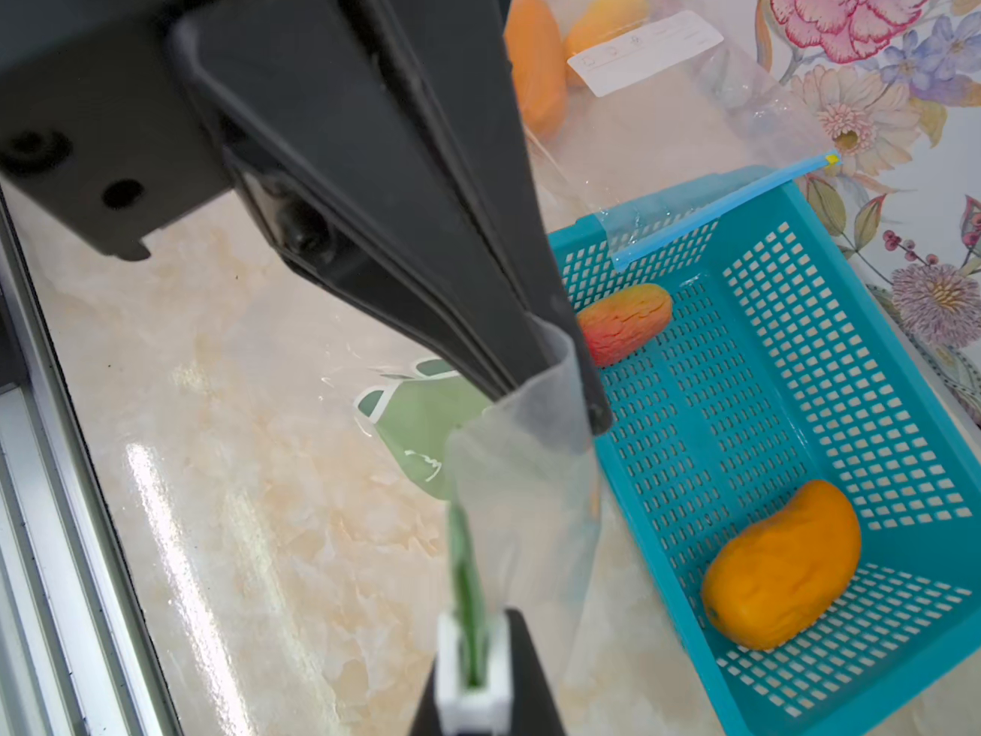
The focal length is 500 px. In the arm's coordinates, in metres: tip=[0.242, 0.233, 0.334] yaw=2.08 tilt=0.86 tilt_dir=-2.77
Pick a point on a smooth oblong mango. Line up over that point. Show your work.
Smooth oblong mango: at (783, 571)
Going straight down, the gripper lands at: (497, 647)
Gap right in the picture ≈ 0.251 m
Gap up in the picture ≈ 0.018 m
Picture right, in the arm's axes = (cos(yaw), sin(yaw)) = (cos(2.08), sin(2.08)) = (-0.487, 0.873)
Picture up, in the arm's axes = (-sin(yaw), cos(yaw)) = (-0.873, -0.487)
Move = gap right × picture right + gap up × picture up = 0.251 × (-0.487, 0.873) + 0.018 × (-0.873, -0.487) = (-0.138, 0.210) m
Target = tip + move = (0.242, 0.233) + (-0.138, 0.210) = (0.104, 0.443) m
Distance to move = √((-0.138)² + 0.210²) = 0.251 m
Lined up already (within 0.02 m)? 0.251 ≥ 0.02, so no
